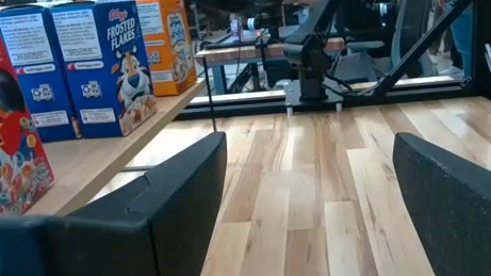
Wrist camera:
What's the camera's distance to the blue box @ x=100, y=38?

29.2 centimeters

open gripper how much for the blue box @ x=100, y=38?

7.7 centimeters

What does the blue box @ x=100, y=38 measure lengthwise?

12.0 centimeters

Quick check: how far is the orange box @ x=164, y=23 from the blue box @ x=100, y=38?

10.5 centimeters

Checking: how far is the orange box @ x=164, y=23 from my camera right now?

39.1 centimeters

